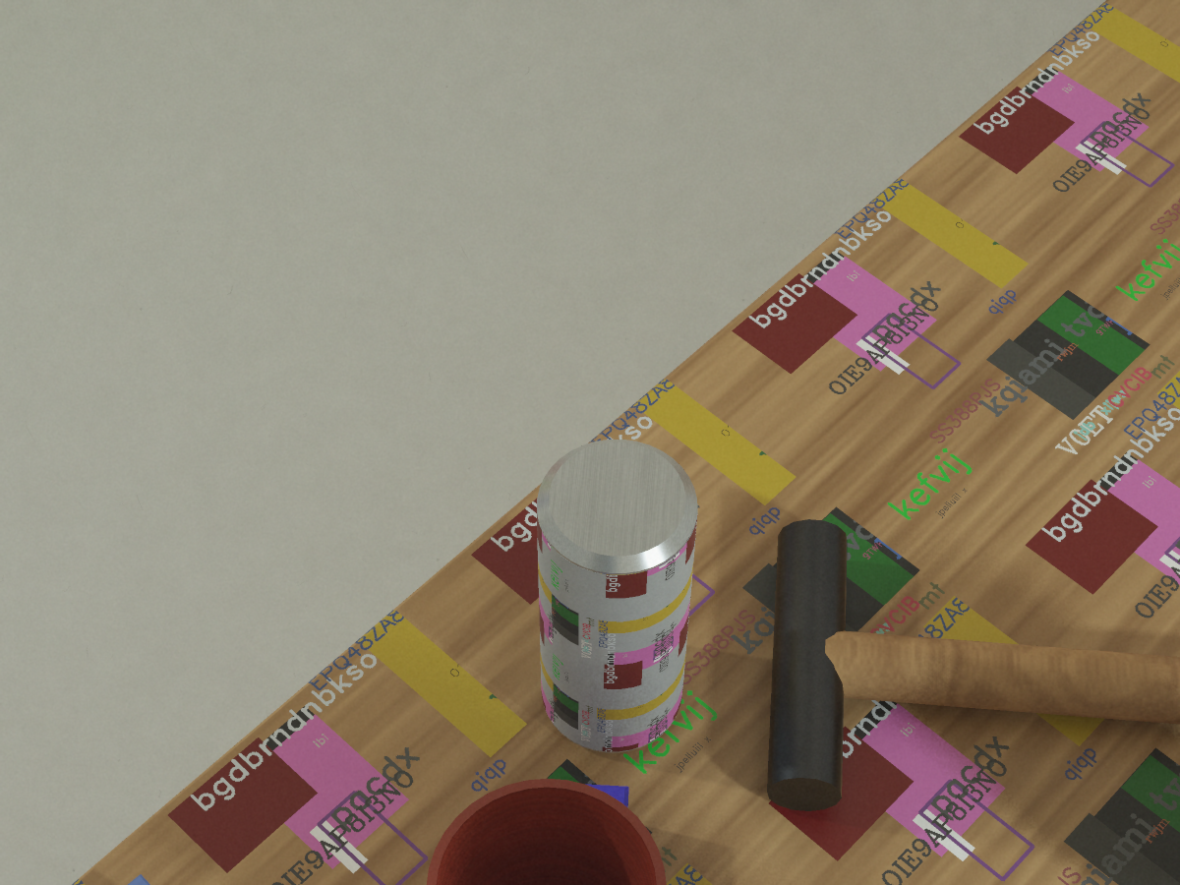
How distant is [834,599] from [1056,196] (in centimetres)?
25.2

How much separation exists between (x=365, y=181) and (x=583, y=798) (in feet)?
4.900

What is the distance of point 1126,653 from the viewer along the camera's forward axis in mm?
815

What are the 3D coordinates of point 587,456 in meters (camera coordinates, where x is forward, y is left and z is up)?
(0.726, 0.001, -0.005)

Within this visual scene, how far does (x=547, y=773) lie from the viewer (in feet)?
2.650

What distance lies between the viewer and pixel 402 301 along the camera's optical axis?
2036mm

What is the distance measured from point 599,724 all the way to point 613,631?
0.067 m

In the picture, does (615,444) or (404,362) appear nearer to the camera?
(615,444)

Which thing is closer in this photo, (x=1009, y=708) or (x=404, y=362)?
(x=1009, y=708)

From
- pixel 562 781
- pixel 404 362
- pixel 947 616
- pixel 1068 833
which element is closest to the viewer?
pixel 562 781

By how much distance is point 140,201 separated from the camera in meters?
2.105

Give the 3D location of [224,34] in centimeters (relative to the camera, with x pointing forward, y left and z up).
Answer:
(223.5, 37.3, 41.6)

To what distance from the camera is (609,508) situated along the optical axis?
28.13 inches

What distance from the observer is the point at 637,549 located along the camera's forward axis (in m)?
0.706

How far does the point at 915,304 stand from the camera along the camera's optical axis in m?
0.936

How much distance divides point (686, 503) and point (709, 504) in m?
0.161

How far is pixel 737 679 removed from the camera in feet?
2.725
